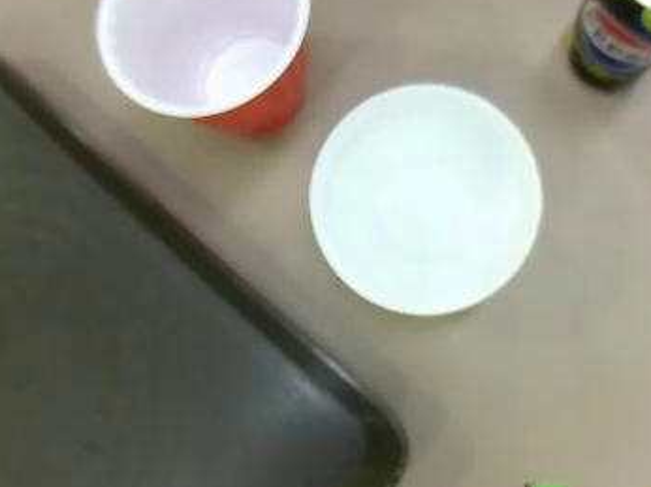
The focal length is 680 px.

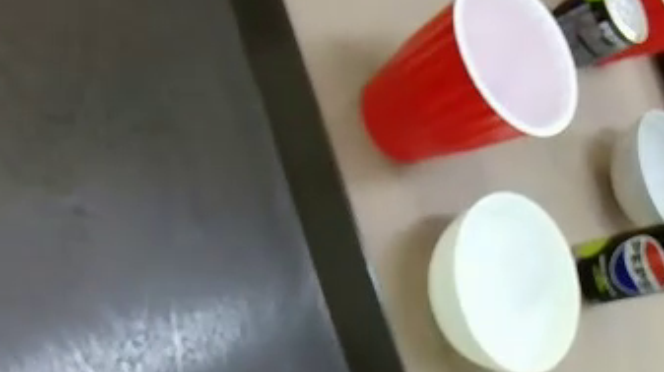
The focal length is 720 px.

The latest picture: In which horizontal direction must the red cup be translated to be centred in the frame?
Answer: left
